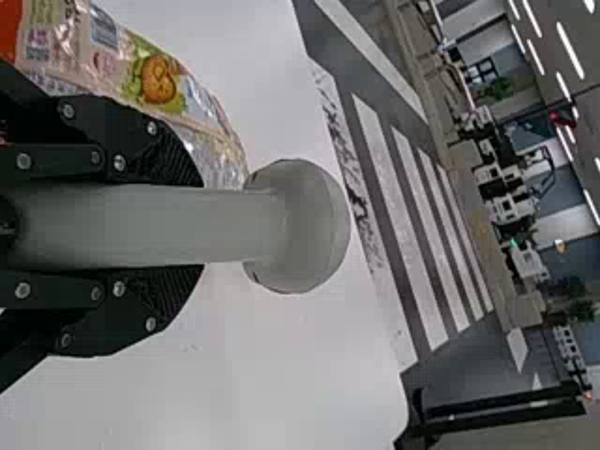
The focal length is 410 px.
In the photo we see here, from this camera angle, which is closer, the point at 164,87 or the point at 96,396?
the point at 96,396

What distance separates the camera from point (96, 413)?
10.16 inches

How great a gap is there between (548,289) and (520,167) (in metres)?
5.843

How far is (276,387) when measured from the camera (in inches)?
15.32

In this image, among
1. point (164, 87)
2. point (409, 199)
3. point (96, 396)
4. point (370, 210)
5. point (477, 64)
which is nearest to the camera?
point (96, 396)

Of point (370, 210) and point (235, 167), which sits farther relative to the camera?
point (370, 210)

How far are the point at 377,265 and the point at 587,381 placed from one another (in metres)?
13.348

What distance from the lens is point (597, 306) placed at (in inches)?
478.16

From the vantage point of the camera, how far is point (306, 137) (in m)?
0.634

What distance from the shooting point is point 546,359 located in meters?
9.376

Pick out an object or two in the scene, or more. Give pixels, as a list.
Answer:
- scanner (299, 225)

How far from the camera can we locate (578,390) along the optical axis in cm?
212.8

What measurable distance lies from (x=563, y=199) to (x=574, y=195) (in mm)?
357

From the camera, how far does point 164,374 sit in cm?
30.2

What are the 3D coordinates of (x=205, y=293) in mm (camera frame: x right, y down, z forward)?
(-81, 59, 358)

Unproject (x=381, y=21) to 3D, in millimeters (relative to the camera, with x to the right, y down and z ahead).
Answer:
(1252, -3127, 6132)

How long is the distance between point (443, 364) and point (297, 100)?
2.998 metres

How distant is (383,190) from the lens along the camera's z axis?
335.3 cm
